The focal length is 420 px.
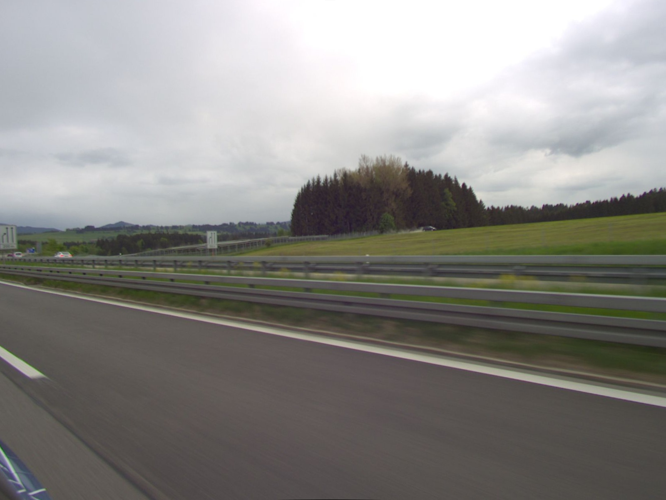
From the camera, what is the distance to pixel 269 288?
427 inches

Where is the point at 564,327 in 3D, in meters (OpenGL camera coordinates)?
(2.98, -0.97, -5.35)

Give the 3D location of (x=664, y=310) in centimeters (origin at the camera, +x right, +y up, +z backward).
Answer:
(390, -69, -489)

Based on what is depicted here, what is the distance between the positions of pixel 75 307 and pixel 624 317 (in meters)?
13.1

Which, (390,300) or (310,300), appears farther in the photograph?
(310,300)

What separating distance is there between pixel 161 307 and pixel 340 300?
632 cm

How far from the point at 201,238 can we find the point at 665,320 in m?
47.8

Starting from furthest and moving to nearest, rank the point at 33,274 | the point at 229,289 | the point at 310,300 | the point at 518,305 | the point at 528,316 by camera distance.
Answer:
the point at 33,274 > the point at 229,289 > the point at 310,300 > the point at 518,305 > the point at 528,316

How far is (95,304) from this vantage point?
13.0m

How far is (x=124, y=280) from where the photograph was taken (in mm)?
14384

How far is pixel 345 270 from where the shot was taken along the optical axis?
11.7 metres

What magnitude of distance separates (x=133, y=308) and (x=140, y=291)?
5.46 ft

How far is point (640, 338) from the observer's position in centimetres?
483

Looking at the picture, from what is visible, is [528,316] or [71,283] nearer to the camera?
[528,316]

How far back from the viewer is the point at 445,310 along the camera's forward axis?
21.3ft

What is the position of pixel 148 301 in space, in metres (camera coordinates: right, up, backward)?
(-5.55, -1.52, -12.53)

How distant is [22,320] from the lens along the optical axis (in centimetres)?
976

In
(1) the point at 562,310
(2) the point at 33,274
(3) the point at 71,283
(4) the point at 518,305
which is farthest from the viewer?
(2) the point at 33,274

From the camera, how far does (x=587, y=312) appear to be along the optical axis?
610 centimetres

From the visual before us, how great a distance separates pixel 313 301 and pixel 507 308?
3626 mm

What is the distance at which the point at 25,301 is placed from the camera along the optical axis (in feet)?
46.0

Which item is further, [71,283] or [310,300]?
[71,283]

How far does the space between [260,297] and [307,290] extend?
3.95ft
